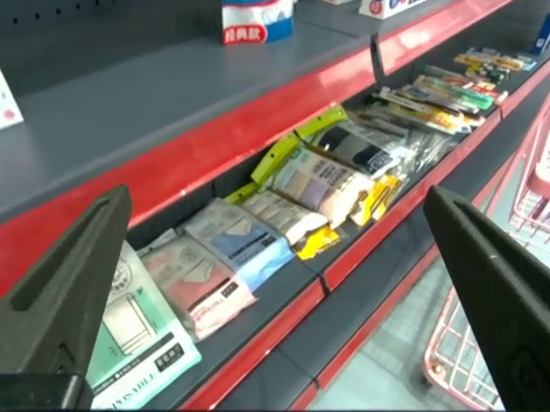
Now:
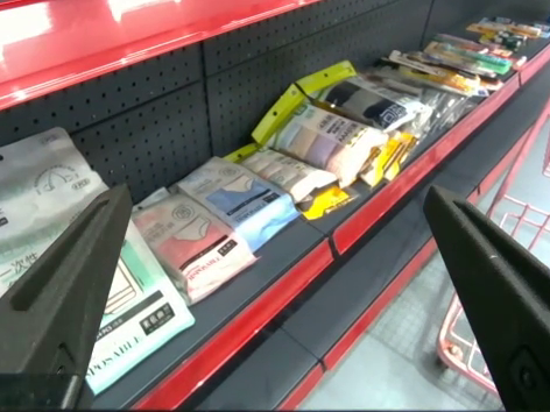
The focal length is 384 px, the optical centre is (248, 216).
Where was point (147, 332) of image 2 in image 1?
[160, 369]
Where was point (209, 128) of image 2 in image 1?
hidden
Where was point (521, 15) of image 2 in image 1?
[506, 46]
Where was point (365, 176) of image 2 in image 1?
[354, 216]
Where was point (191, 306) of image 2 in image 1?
[198, 343]
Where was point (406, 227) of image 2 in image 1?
[395, 251]
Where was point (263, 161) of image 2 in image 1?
[262, 203]
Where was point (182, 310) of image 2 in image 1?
[190, 347]
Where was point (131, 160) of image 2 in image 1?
hidden
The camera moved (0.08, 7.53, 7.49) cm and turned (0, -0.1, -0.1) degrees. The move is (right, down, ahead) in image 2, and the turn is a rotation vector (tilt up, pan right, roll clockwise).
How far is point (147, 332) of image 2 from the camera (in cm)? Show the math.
Same point in image 1: (160, 369)
Lens distortion: small
Without the rotation = (160, 369) rotated by (0, 0.1, 0.1) degrees = (160, 369)
Shift in y = 369 - 332 = 37 px
Pixels from centre = 369 - 216 = 153 px
Depth = (focal length * move down - pixels from centre * move ahead) / shift = (384 * 7.53 - 153 * 7.49) / 37 = (2891.52 - 1145.97) / 37 = 1745.55 / 37 = 47.2 cm
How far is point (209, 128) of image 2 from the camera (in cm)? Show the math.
Same point in image 1: hidden, so can't triangulate
Depth: about 74.4 cm
